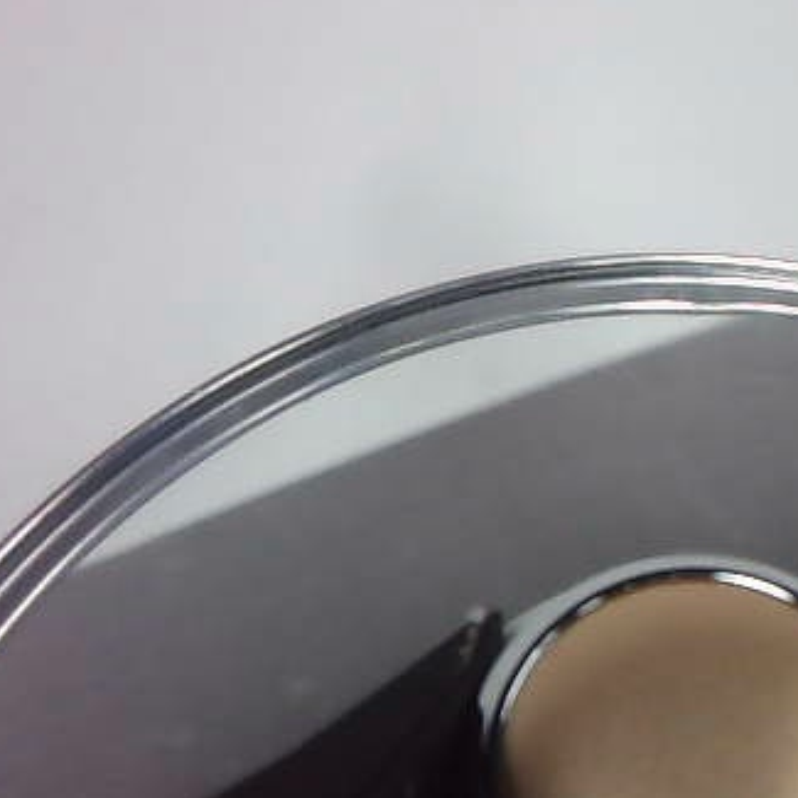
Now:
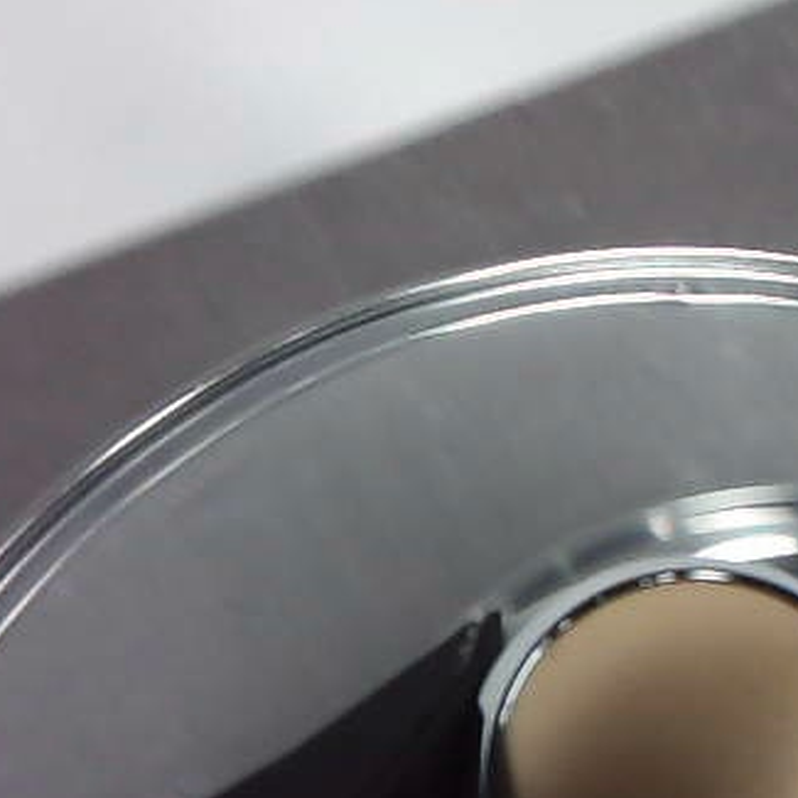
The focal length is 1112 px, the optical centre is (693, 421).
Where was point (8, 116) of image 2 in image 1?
hidden
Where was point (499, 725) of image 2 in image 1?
moved
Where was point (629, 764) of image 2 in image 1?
moved
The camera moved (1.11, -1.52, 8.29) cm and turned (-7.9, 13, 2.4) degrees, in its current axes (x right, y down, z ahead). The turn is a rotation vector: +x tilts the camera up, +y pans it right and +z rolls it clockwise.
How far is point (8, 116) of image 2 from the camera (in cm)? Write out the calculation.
In image 1: hidden, so can't triangulate
Estimated depth ≈ 58.3 cm
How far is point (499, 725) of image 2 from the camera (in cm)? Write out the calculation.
In image 1: it moved, so can't triangulate
Estimated depth ≈ 10.1 cm
